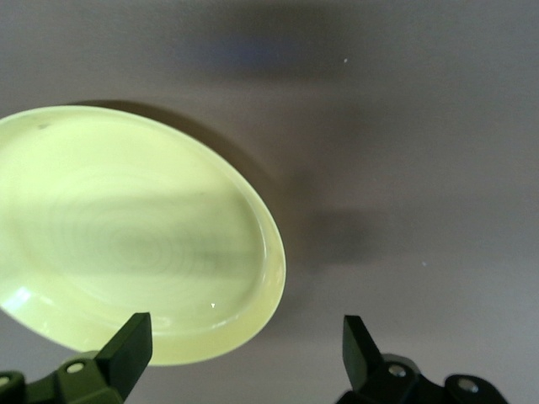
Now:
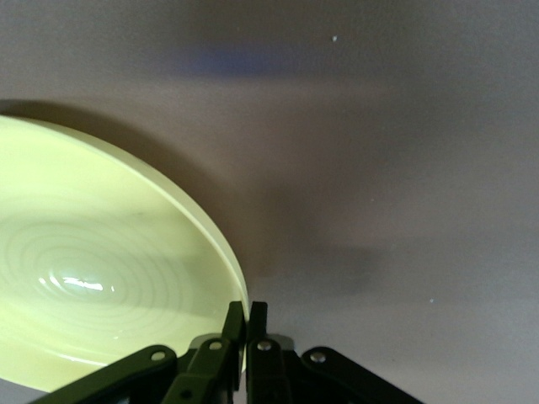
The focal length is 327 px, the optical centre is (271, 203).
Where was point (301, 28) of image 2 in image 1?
[319, 52]
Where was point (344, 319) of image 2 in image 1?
[354, 284]
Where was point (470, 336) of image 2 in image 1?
[458, 295]
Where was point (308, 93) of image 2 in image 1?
[325, 98]
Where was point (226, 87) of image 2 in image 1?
[265, 95]
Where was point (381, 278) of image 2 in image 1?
[382, 245]
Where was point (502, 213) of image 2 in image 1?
[473, 186]
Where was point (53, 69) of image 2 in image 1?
[138, 85]
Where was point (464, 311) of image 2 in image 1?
[451, 273]
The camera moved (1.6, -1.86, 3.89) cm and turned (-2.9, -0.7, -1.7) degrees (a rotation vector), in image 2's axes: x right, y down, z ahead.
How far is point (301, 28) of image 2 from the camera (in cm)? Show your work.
Same point in image 1: (319, 52)
Lens distortion: small
Without the rotation = (319, 52) rotated by (2.9, 0.7, 1.7) degrees = (329, 33)
Disparity in x = 329 - 301 = 28 px
Pixels from centre = 329 - 271 = 58 px
Depth = (focal length * move right - pixels from centre * move ahead) / disparity = (327 * 1.6 - 58 * 3.89) / 28 = (523.2 - 225.62) / 28 = 297.58 / 28 = 10.6 cm
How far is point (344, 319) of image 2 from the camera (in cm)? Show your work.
Same point in image 1: (354, 284)
Lens distortion: small
Without the rotation = (354, 284) rotated by (2.9, 0.7, 1.7) degrees = (355, 269)
Disparity in y = 269 - 319 = -50 px
Pixels from centre = 269 - 203 = 66 px
Depth = (focal length * move down - pixels from centre * move ahead) / disparity = (327 * (-1.86) - 66 * 3.89) / (-50) = (-608.22 - 256.74) / (-50) = -864.96 / (-50) = 17.3 cm
